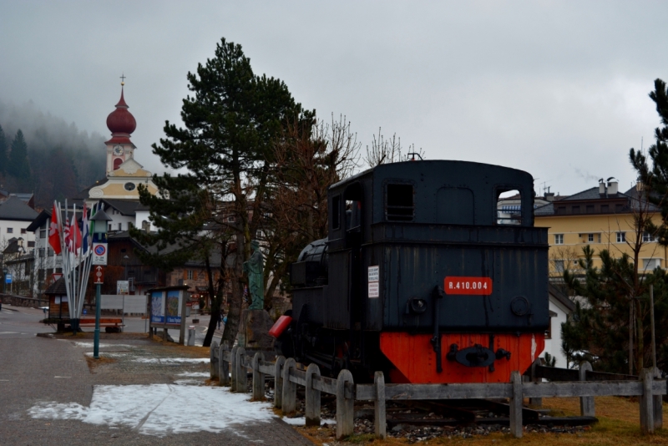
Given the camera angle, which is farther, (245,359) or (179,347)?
(179,347)

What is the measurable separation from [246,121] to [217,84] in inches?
95.3

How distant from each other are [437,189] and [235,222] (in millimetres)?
21628

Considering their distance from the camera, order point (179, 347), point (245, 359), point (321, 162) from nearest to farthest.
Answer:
point (245, 359) → point (321, 162) → point (179, 347)

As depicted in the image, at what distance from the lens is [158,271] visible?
76625 millimetres

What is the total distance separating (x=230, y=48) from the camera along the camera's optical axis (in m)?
33.2

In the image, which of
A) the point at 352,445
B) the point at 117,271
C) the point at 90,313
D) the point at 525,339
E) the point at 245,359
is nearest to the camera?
the point at 352,445

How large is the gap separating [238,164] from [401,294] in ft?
72.1

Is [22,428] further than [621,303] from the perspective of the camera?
No

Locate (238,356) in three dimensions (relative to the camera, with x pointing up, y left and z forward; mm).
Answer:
(-2433, 1747, 14469)

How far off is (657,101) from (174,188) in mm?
19588

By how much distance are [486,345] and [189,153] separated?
22262mm

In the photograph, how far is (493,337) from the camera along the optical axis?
10.7 metres

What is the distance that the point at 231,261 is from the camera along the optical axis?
49438 mm

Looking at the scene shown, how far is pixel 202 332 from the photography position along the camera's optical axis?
48.3m

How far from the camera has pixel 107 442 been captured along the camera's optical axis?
9.30m

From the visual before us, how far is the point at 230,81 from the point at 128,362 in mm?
14294

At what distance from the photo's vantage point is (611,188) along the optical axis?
7038 centimetres

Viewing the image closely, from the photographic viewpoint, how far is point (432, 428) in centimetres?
994

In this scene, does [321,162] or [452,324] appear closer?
[452,324]

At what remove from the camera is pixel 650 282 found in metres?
15.8

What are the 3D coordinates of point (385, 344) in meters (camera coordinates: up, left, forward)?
(-1.57, -0.66, 10.21)

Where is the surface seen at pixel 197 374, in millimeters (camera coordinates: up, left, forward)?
(-3480, 3135, 18188)
